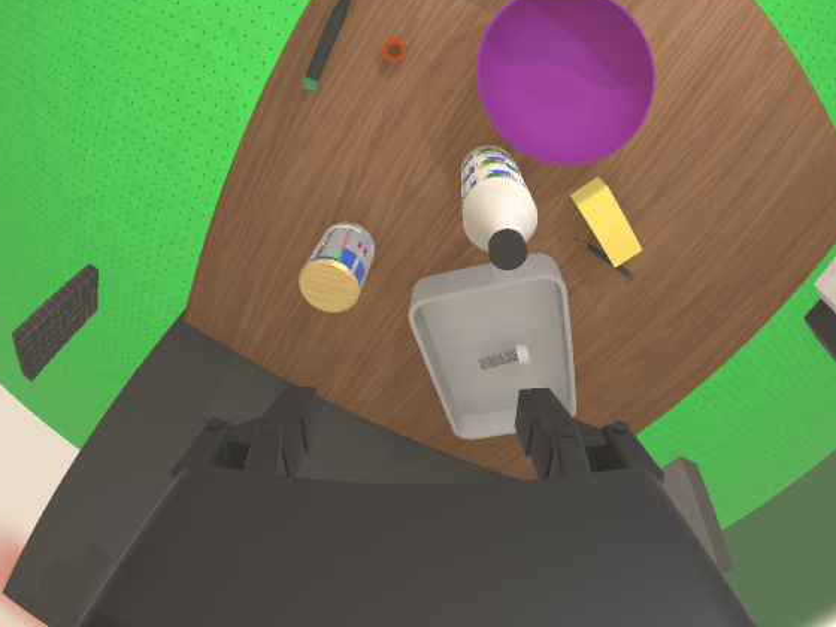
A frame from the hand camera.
1. Along the line the hand is pointing, how far ahead of the fingertips does the marker at <327, 41> lie?
343 millimeters
2. Compute the distance along the gripper's forward axis from the finger tips to the bottle at <497, 206>.
226 millimeters
3. What's the left-right separation from the fingertips to the marker at <327, 41>?
Left 103 millimeters
